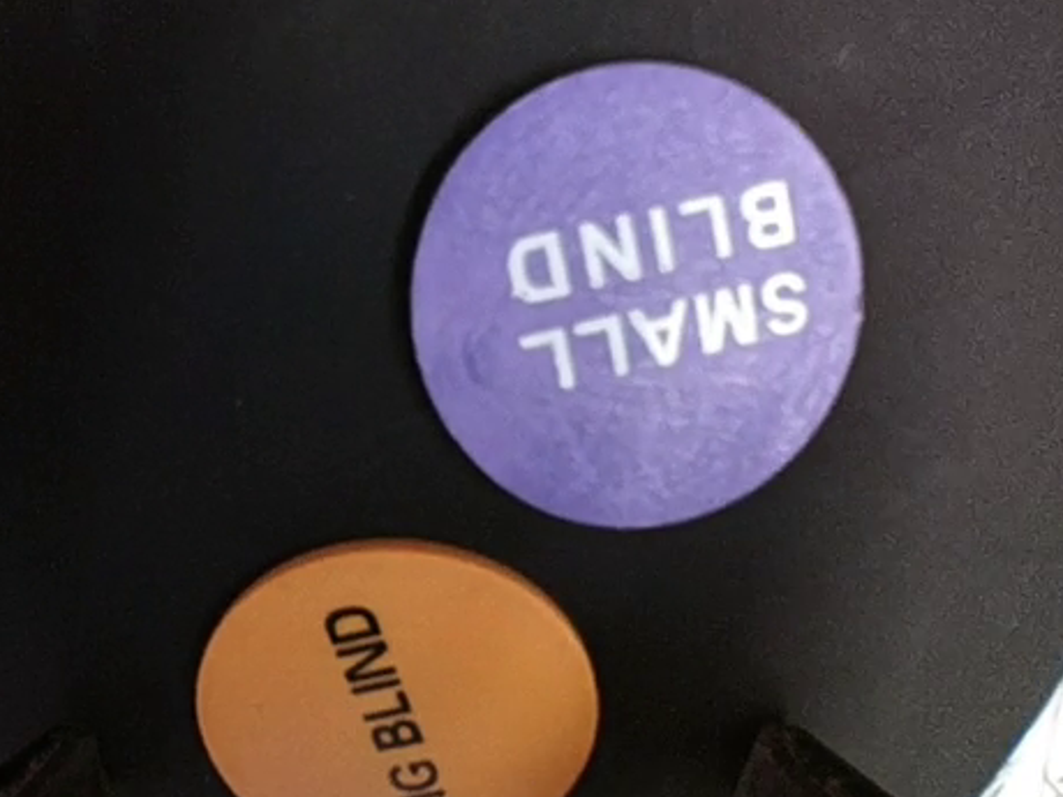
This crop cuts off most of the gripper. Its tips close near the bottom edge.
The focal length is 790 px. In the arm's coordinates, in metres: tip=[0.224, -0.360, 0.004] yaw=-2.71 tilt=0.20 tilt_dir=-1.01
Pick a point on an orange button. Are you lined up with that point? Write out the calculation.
Orange button: pixel (400, 703)
Going straight down, the gripper lands at: (425, 780)
Gap right in the image ~ -0.003 m
Gap up in the image ~ 0.016 m
Image right, in the arm's axes = (cos(yaw), sin(yaw)) = (cos(-2.71), sin(-2.71)) = (-0.908, -0.418)
Image up, in the arm's axes = (-sin(yaw), cos(yaw)) = (0.418, -0.908)
Move = gap right * image right + gap up * image up = -0.003 * (-0.908, -0.418) + 0.016 * (0.418, -0.908) = (0.009, -0.013) m
Goal = tip + move = (0.224, -0.360) + (0.009, -0.013) = (0.233, -0.373) m
Distance to move = sqrt(0.009**2 + (-0.013)**2) = 0.016 m
Lined up (within 0.02 m)? 0.016 < 0.02, so yes
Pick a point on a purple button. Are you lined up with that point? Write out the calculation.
Purple button: pixel (638, 264)
Going straight down, the gripper lands at: (425, 780)
Gap right in the image ~ 0.022 m
Gap up in the image ~ 0.066 m
Image right, in the arm's axes = (cos(yaw), sin(yaw)) = (cos(-2.71), sin(-2.71)) = (-0.908, -0.418)
Image up, in the arm's axes = (-sin(yaw), cos(yaw)) = (0.418, -0.908)
Move = gap right * image right + gap up * image up = 0.022 * (-0.908, -0.418) + 0.066 * (0.418, -0.908) = (0.008, -0.069) m
Goal = tip + move = (0.224, -0.360) + (0.008, -0.069) = (0.232, -0.429) m
Distance to move = sqrt(0.008**2 + (-0.069)**2) = 0.069 m
Lined up (within 0.02 m)? 0.069 >= 0.02, so no
